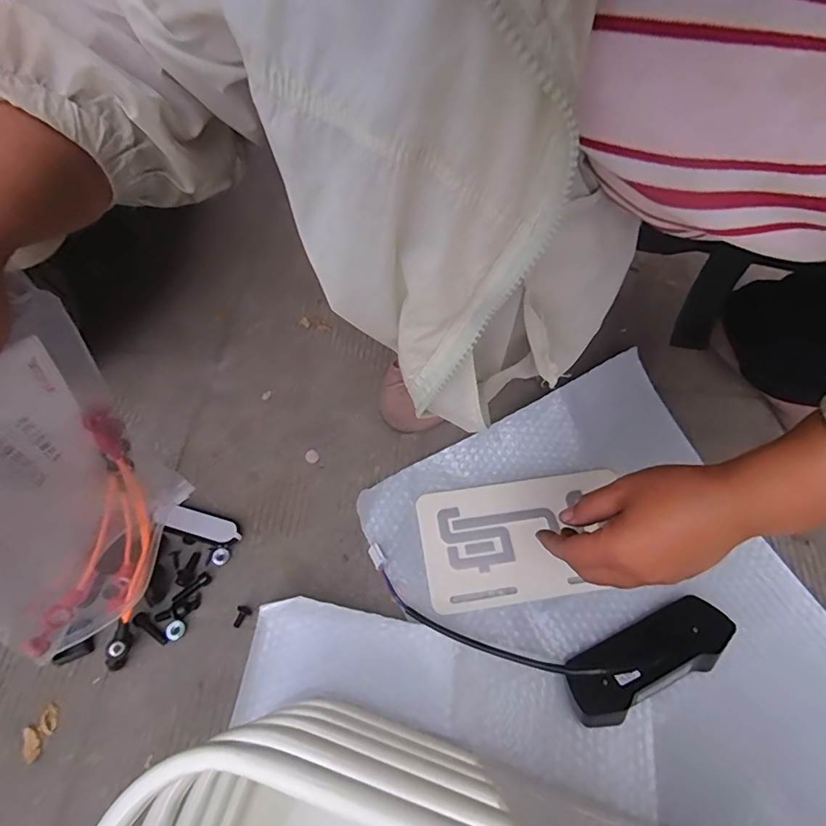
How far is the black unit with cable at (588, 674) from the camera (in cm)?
42.4
